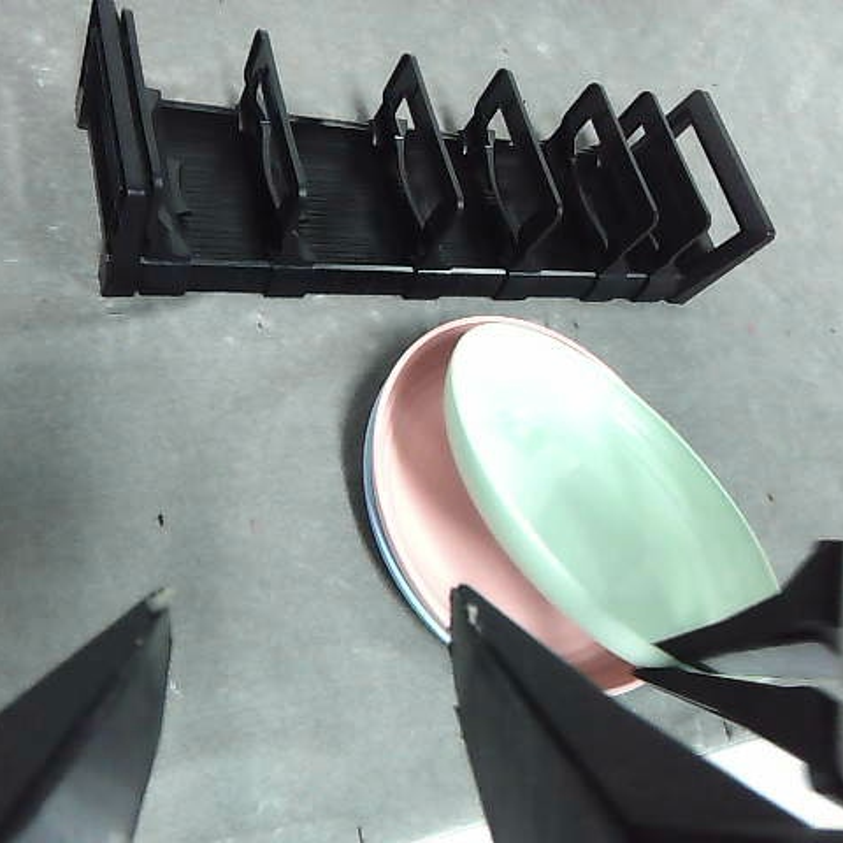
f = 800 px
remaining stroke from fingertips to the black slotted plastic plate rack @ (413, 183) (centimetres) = 37.6
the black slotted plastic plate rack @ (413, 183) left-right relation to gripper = right
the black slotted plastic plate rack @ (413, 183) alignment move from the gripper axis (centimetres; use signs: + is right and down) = 5.8, -3.9
